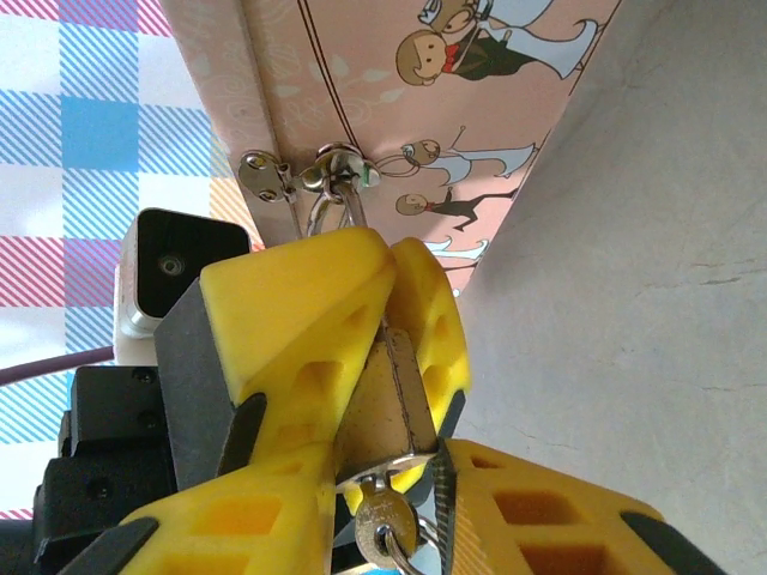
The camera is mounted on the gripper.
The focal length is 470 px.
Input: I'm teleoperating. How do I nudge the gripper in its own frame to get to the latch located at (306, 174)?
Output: left: 2.1 cm / up: 4.4 cm / forward: 6.0 cm
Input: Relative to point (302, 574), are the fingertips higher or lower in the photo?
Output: higher
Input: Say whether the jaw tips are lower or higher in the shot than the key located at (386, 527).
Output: higher
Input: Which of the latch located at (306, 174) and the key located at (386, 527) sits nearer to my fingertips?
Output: the key
